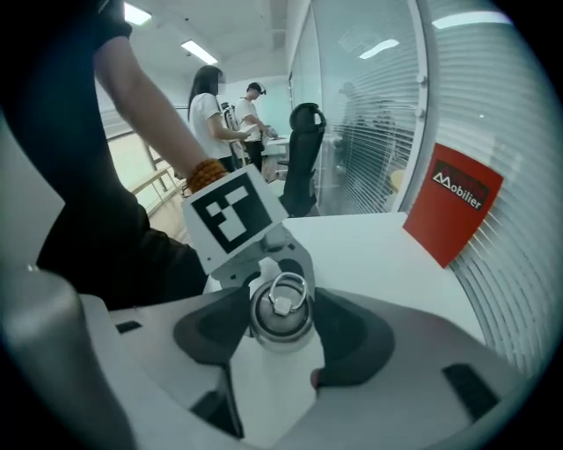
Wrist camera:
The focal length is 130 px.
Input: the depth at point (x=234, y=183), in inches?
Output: 3.8 in.
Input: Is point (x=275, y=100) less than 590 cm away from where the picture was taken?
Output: Yes.
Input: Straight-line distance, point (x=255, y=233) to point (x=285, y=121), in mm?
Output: 3944 mm.
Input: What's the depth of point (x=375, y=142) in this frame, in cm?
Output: 48.8 cm.
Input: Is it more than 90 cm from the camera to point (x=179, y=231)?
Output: Yes.
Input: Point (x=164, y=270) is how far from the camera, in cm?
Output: 20.1 cm.
